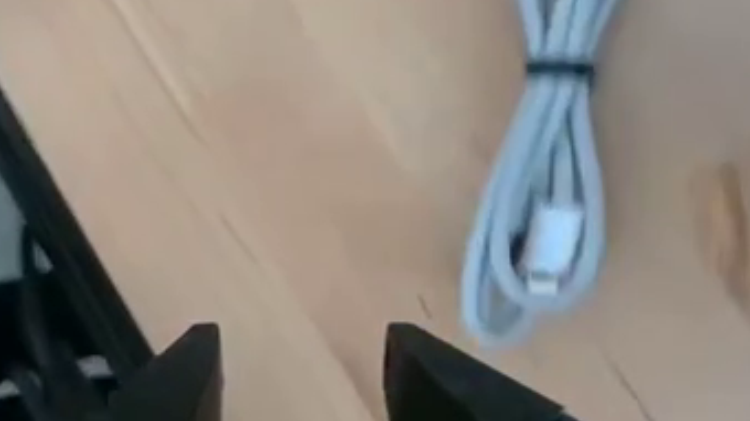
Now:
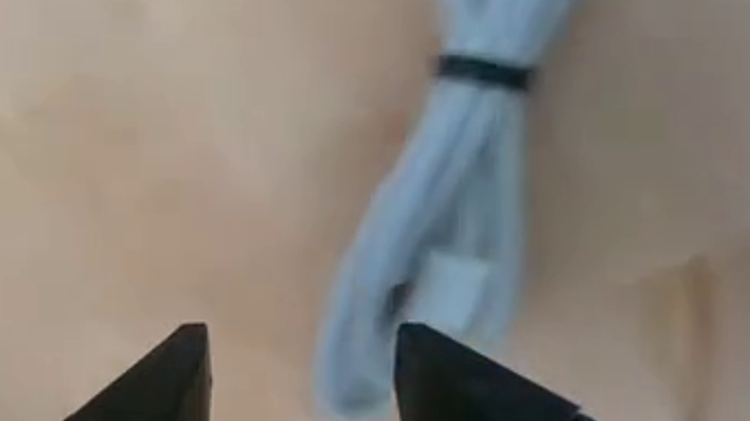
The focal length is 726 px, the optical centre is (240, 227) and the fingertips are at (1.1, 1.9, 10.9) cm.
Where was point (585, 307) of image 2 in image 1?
[649, 212]
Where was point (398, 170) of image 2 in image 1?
[506, 148]
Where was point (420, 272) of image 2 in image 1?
[531, 222]
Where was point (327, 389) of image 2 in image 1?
[476, 314]
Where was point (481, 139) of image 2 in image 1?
[563, 119]
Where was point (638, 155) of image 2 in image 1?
[678, 99]
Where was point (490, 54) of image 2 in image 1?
[561, 56]
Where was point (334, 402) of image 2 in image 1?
[482, 324]
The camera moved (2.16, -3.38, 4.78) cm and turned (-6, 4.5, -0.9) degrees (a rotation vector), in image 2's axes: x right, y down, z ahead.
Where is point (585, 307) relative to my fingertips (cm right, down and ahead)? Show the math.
Same point in image 1: (649, 212)
Lens distortion: small
With the camera's turn undone = (649, 212) rotated by (6, -4.5, 0.9) degrees = (580, 143)
Shift in y = 143 − 307 = -164 px
Pixels from centre = 143 − 227 = -84 px
Depth = (focal length × move down − pixels from centre × move ahead) / shift = (726 × (-3.38) − (-84) × 4.78) / (-164) = (-2453.88 − (-401.52)) / (-164) = -2052.36 / (-164) = 12.5 cm
Right of the camera = (x − centre x) × depth / focal length = (585 − 240) × 12.5 / 726 = 5.9 cm
Down from the camera = (y − centre y) × depth / focal length = (307 − 227) × 12.5 / 726 = 1.4 cm
From the fingertips = (right, down, depth) − fingertips = (5.9, 1.4, 12.5) − (1.1, 1.9, 10.9) = (4.8, -0.5, 1.6) cm
Between the fingers? no
